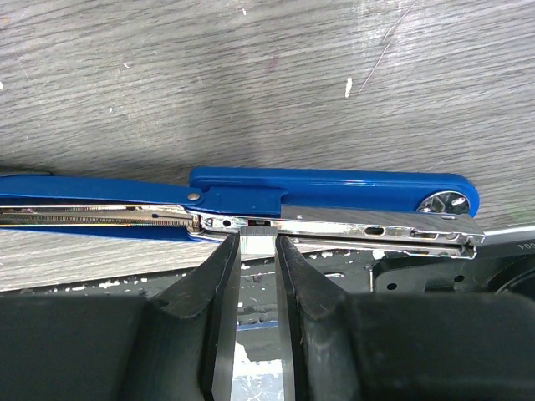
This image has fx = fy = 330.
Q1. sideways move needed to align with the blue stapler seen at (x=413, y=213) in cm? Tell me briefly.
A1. Something like 7.7 centimeters to the right.

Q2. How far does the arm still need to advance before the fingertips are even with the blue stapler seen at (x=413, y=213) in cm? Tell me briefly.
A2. About 1.8 centimeters.

